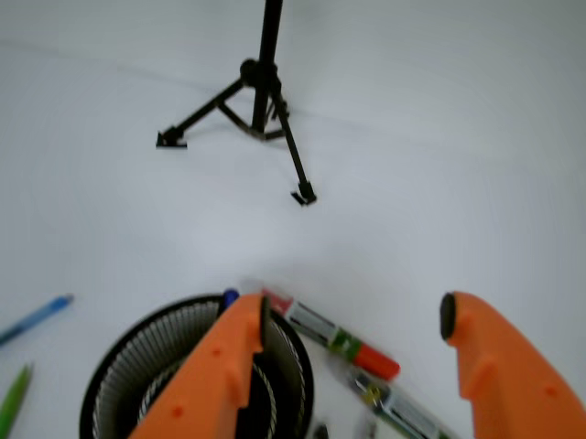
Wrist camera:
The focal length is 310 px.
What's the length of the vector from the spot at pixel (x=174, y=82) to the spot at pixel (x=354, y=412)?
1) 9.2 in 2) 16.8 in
2) 16.8 in
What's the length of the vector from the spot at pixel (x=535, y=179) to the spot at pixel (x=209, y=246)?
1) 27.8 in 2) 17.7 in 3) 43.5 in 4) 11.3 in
2) 17.7 in
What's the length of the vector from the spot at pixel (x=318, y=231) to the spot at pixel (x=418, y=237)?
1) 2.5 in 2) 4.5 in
2) 4.5 in
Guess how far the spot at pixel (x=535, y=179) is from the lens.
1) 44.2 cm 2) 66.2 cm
1) 44.2 cm
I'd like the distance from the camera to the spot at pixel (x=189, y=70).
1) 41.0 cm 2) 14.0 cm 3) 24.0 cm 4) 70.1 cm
1) 41.0 cm
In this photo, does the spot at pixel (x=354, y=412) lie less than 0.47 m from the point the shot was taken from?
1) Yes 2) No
1) Yes
